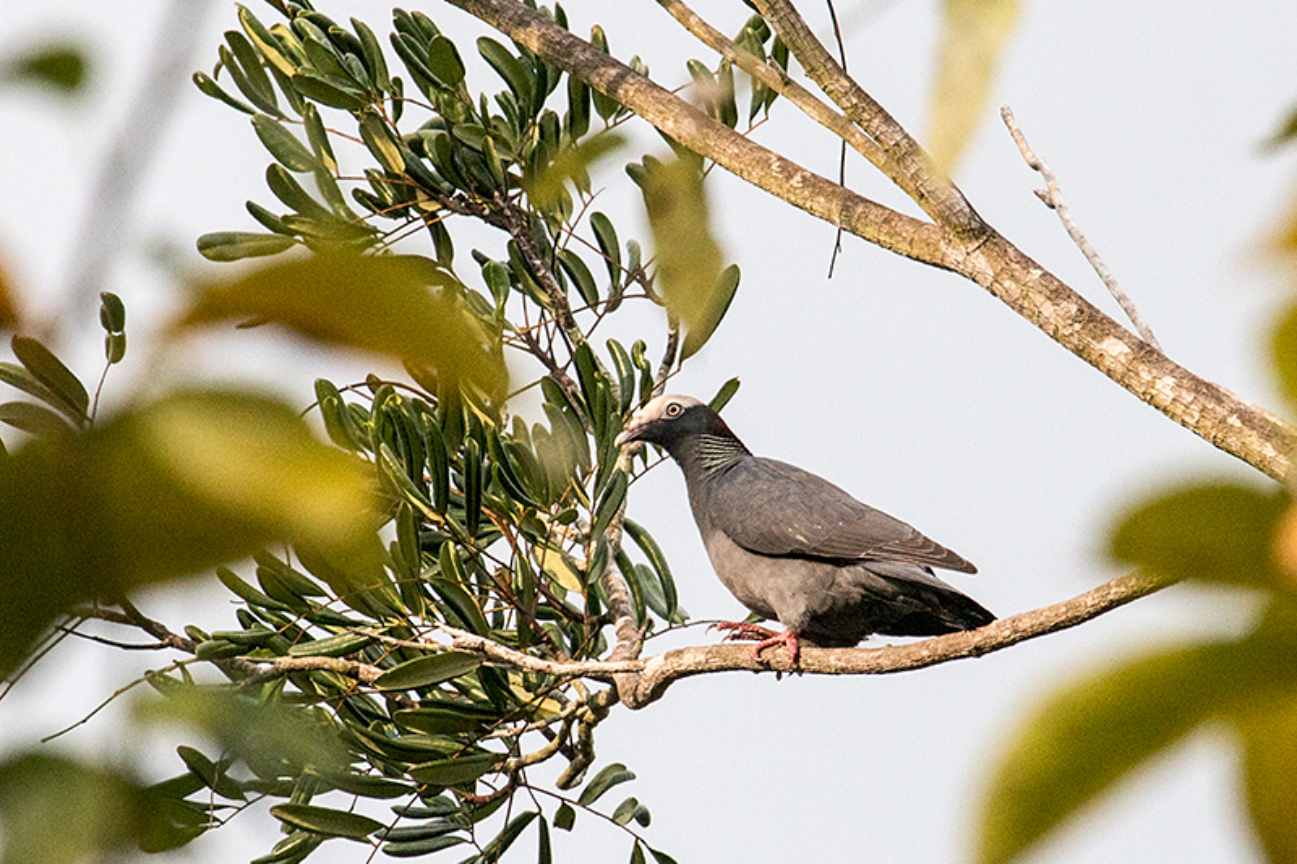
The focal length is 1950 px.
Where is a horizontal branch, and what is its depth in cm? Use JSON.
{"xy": [894, 657], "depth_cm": 128.5}
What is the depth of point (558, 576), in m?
1.51
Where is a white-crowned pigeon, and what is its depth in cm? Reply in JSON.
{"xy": [803, 543], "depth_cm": 163.3}
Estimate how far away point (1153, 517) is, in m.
0.61
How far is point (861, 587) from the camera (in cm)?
159.8
